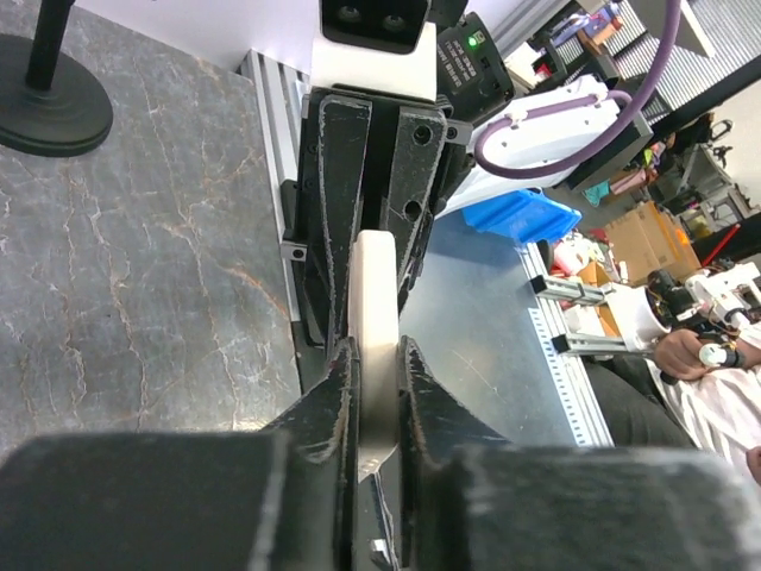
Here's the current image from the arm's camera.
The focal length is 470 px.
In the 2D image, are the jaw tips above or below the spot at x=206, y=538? above
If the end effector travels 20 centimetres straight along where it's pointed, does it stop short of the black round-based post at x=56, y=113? yes
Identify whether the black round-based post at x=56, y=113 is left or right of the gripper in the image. left
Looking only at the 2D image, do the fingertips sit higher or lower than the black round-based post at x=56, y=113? lower
